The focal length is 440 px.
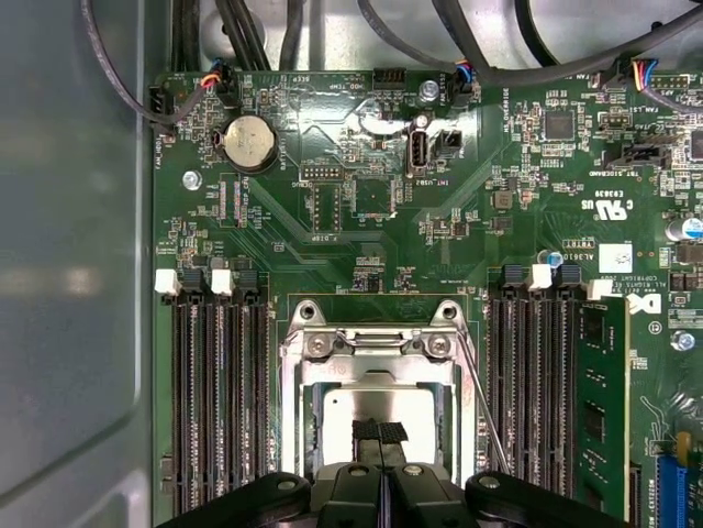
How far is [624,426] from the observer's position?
0.453 ft

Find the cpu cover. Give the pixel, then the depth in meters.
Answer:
(379, 350), 0.166 meters

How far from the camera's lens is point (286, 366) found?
170 mm

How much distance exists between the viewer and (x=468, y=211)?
172 mm

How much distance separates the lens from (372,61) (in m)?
0.187

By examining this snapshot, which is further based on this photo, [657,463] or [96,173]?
[657,463]

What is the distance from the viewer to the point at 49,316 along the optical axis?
120 mm

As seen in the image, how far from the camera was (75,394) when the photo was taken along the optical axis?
0.131 metres

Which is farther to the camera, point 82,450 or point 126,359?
point 126,359

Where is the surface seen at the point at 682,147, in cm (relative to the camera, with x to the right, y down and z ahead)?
(13.2, -4.9, 17.1)

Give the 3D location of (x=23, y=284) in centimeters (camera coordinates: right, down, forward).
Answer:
(-8.4, 0.4, 11.0)

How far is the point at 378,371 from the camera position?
0.166 m

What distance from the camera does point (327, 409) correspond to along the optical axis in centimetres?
16.4

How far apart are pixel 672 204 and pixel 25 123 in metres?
0.221

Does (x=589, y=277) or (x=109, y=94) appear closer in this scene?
(x=109, y=94)

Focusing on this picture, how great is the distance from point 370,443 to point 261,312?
6.7 centimetres

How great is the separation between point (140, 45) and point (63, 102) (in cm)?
5.6

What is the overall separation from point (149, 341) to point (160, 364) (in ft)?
0.033
